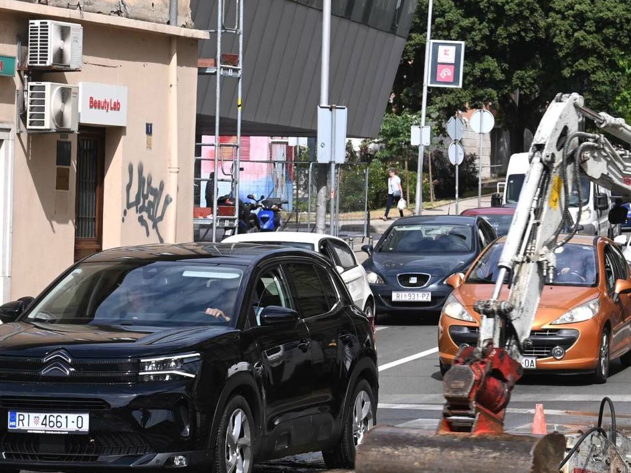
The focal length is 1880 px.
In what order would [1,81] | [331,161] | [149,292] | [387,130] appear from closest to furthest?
1. [149,292]
2. [1,81]
3. [331,161]
4. [387,130]

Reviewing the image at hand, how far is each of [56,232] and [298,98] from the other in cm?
1955

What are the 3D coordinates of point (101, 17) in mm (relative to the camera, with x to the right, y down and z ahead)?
(-3067, -3137, 27190)

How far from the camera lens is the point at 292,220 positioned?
42.9 meters

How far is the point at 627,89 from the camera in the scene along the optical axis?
70788 mm

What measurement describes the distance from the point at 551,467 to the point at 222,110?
3204 centimetres

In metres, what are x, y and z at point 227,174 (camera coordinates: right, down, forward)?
(-2.04, -1.44, 43.63)

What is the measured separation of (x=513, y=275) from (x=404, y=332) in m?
19.0

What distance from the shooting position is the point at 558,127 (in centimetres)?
933

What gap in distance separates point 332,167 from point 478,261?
1197cm

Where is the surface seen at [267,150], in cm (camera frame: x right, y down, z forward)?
(-150, -267, 5880)

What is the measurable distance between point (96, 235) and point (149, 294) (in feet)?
49.9

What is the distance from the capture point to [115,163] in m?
28.3

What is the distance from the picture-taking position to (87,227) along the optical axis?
28.2m

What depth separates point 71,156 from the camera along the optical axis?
2715 cm

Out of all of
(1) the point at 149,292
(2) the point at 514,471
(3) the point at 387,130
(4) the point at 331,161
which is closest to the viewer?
(2) the point at 514,471

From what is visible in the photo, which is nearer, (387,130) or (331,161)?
(331,161)

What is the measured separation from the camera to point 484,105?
6779cm

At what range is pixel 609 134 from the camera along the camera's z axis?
10185mm

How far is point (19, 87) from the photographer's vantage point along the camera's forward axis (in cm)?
2593

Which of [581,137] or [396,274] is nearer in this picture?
[581,137]

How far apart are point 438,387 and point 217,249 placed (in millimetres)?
7042
